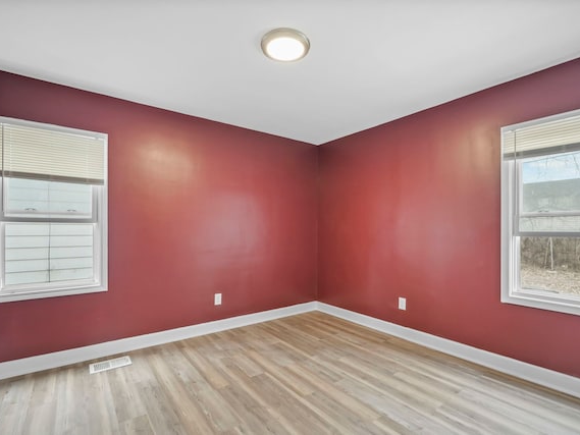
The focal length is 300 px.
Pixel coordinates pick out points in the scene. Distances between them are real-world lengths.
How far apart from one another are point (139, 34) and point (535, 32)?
260 centimetres

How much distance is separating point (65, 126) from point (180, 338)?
2.35m

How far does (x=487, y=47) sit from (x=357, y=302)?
297 centimetres

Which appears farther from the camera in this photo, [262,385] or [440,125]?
[440,125]

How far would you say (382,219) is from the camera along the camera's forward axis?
3.62 meters

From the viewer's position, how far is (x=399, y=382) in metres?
2.36

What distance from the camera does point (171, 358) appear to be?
2.84 metres

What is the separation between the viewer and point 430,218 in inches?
123

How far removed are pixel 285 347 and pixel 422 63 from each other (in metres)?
2.86

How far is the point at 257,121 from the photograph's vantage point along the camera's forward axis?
3652 mm

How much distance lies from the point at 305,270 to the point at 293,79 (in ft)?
8.88

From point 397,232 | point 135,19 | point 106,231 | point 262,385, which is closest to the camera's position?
point 135,19

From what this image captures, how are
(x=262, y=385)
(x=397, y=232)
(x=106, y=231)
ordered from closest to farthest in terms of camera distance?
(x=262, y=385) < (x=106, y=231) < (x=397, y=232)

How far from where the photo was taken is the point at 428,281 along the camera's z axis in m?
3.11

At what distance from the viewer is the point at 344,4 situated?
171 cm

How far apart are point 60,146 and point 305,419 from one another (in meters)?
2.99

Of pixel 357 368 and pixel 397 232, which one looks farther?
pixel 397 232

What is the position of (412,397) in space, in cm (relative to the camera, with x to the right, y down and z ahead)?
(89, 131, 216)

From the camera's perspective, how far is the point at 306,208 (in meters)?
4.48

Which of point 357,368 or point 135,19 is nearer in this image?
point 135,19

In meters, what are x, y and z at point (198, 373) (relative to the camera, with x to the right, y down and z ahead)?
(-0.77, 1.32, 2.54)

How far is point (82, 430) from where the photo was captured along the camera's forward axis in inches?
73.1

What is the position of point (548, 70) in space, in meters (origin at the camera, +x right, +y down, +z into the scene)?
(2.04, -1.15, 2.32)
